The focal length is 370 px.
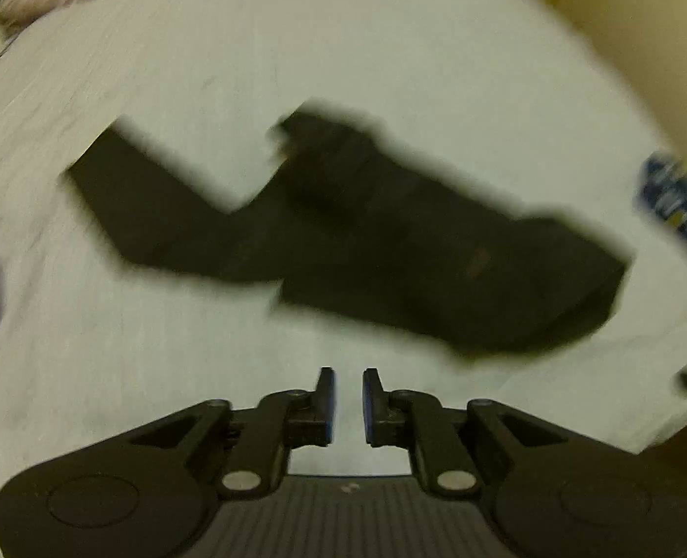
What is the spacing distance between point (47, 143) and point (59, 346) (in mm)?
392

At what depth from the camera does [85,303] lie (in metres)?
0.36

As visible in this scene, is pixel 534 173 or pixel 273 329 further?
pixel 534 173

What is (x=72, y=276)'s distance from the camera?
1.226 ft

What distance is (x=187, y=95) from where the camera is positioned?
53.5cm

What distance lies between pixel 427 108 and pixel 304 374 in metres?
0.48

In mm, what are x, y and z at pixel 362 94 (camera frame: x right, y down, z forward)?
(30, -311, 572)

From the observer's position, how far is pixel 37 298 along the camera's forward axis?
356 millimetres

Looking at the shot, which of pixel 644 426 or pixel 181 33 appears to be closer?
pixel 644 426

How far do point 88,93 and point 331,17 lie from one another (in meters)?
0.54

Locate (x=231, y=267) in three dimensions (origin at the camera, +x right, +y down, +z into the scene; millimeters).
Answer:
(-121, -13, 391)

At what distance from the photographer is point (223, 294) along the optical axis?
0.39 metres

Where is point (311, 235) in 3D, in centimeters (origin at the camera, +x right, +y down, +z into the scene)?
(-3.6, -4.9, 41.6)

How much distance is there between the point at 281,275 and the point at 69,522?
362mm

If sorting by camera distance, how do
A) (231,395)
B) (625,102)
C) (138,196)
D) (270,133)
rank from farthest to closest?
(625,102) > (270,133) > (138,196) > (231,395)

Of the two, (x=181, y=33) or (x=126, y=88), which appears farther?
(x=181, y=33)

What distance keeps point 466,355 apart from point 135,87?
0.69 metres

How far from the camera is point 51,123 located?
48.3 centimetres

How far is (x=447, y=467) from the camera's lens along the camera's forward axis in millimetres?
65

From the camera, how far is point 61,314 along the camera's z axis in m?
0.35

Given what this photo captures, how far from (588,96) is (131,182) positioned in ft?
3.31

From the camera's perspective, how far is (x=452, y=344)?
0.38 metres

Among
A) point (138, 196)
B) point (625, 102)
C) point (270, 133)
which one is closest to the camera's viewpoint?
point (138, 196)
